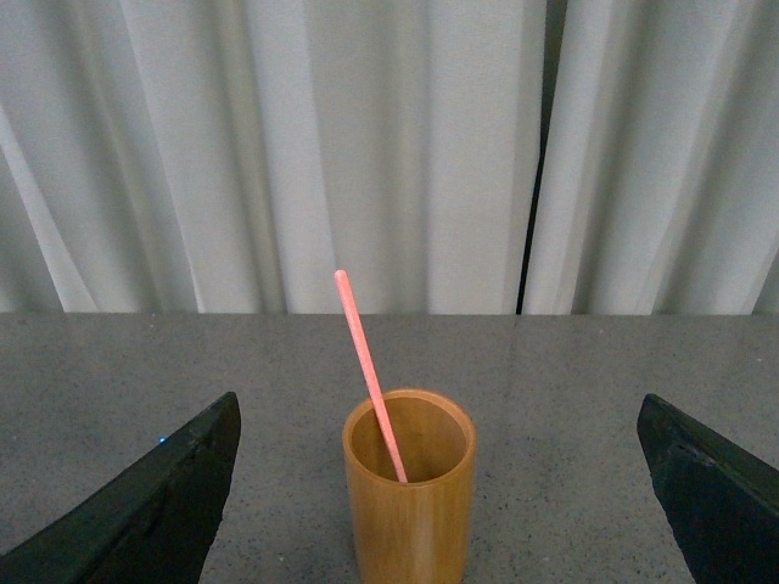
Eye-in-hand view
Along the gripper's pointing direction, the cup lies ahead of the fingertips by 4 inches.
In the end effector frame, the vertical misalignment between the approach axis and the cup is 7 inches down.
